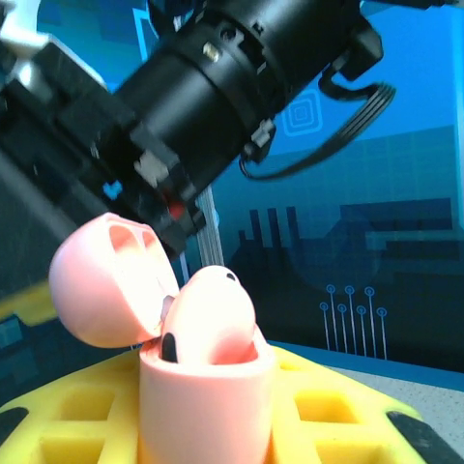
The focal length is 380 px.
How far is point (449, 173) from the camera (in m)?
0.573
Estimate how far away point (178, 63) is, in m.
0.137
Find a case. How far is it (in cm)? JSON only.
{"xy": [202, 406], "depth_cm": 4.8}
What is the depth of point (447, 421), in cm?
52.1
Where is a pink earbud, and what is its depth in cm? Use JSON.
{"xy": [215, 314], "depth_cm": 5.9}
